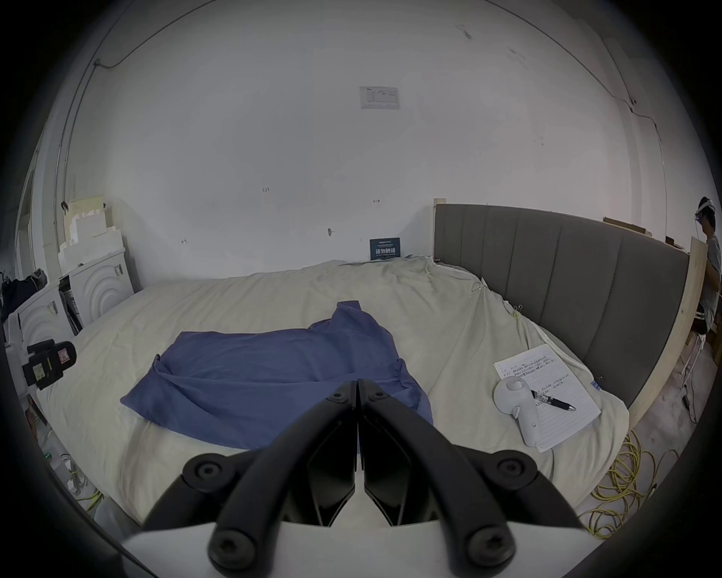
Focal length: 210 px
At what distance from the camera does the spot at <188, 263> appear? I'd say 111.0 cm.
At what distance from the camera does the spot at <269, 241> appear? I'd say 113.5 cm.
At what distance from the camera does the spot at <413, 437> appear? I'd say 5.8 cm.
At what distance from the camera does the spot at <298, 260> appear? I'd say 119.1 cm.
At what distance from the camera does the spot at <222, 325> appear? I'd say 57.0 cm.
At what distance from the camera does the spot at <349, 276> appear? I'd say 92.2 cm.
